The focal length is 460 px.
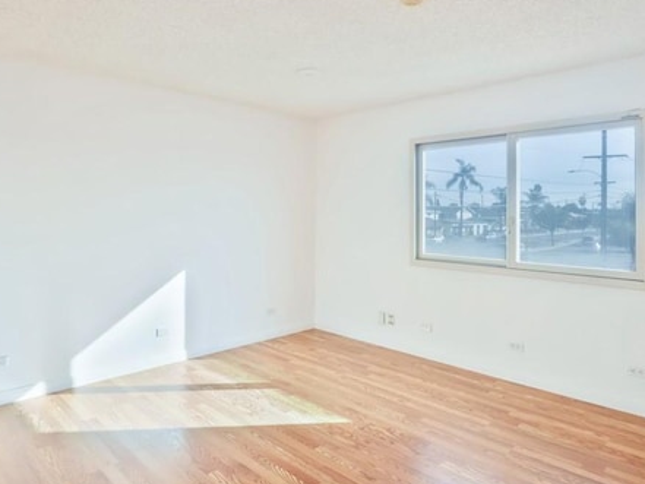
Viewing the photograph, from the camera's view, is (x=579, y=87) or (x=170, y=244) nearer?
(x=579, y=87)

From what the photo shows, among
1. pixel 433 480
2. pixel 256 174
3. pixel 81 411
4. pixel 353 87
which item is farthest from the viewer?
pixel 256 174

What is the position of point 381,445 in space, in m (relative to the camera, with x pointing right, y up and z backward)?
(0.36, -1.25, -2.82)

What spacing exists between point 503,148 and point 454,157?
51 cm

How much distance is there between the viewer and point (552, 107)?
3625 millimetres

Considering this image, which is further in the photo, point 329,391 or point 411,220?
point 411,220

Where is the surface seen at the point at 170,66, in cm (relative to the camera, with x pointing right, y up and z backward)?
(-116, 134, -347)

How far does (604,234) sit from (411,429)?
2.06 meters

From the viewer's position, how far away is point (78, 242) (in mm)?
3726

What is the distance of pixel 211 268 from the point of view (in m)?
4.63

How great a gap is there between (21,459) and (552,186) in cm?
414

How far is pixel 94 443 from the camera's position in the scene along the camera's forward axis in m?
2.83

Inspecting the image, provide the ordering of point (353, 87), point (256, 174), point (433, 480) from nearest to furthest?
point (433, 480), point (353, 87), point (256, 174)

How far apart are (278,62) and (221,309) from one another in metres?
2.57

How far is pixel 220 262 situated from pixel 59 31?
98.2 inches

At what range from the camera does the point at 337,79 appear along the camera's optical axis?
3783mm

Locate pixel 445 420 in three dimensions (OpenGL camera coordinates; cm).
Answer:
(85, -123, -315)

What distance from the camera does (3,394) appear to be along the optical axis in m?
3.40

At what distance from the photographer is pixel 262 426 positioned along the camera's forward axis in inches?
121

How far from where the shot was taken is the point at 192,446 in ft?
9.18

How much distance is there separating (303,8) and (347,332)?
3.67 metres

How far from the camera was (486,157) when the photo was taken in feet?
13.6

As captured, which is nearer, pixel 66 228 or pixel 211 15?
pixel 211 15
